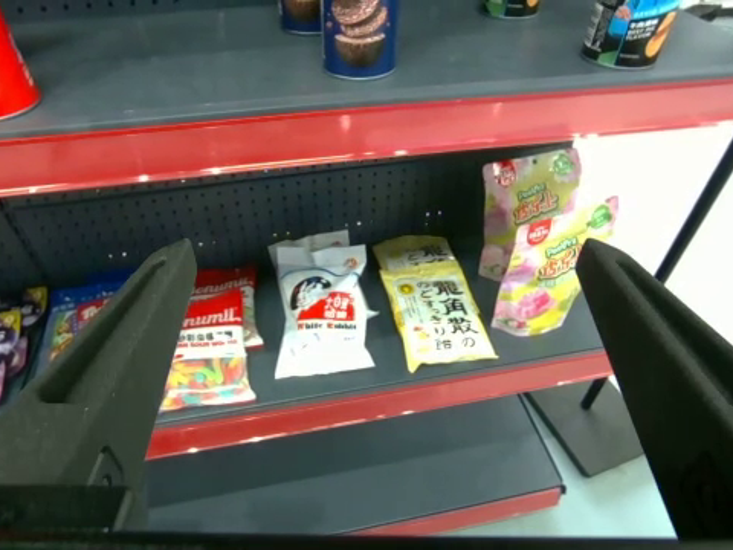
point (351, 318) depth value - 0.765 meters.
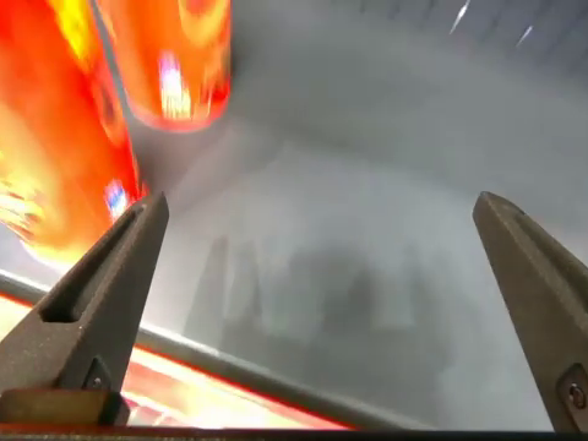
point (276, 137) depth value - 0.268 meters.
